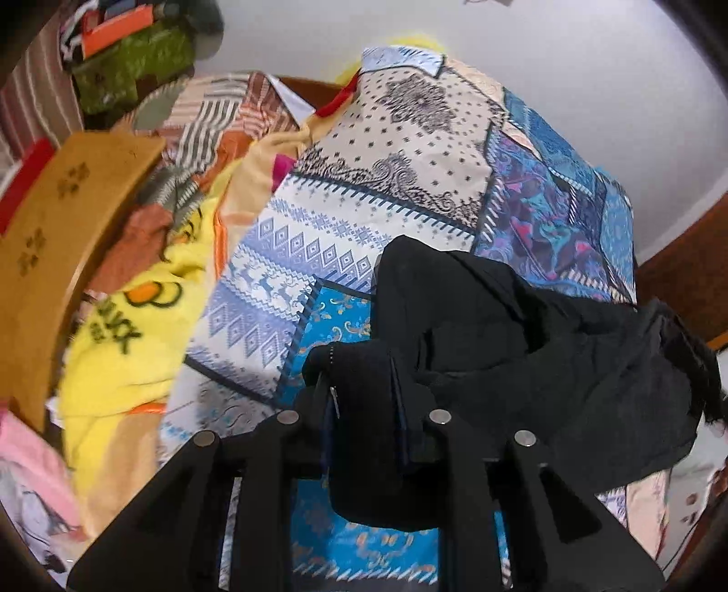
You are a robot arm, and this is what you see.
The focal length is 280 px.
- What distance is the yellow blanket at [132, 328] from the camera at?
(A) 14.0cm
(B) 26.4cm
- A
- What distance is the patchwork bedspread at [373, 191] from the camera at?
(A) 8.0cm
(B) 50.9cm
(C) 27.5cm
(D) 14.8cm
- C
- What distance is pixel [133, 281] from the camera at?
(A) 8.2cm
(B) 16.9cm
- B
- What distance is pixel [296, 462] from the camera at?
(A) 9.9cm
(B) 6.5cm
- B
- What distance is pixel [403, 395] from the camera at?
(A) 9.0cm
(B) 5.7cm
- A
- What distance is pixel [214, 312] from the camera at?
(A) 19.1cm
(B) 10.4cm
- A
